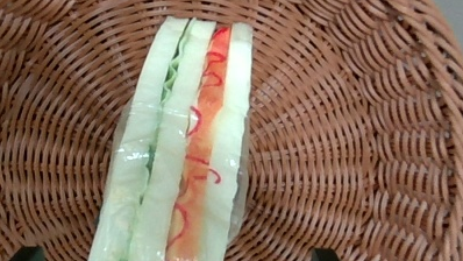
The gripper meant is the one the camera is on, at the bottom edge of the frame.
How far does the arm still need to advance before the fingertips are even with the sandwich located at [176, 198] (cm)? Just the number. 1.0
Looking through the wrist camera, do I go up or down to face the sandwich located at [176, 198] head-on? up
